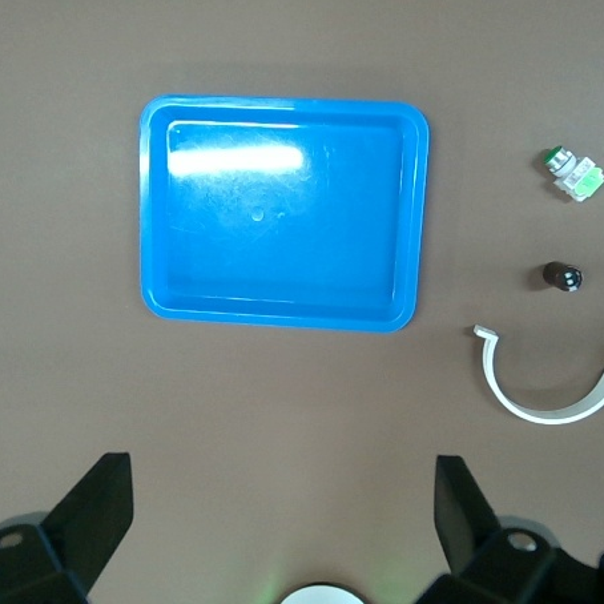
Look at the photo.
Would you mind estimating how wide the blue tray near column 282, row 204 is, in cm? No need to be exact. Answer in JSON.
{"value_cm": 33}
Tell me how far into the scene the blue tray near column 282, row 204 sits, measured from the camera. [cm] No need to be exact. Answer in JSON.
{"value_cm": 62}
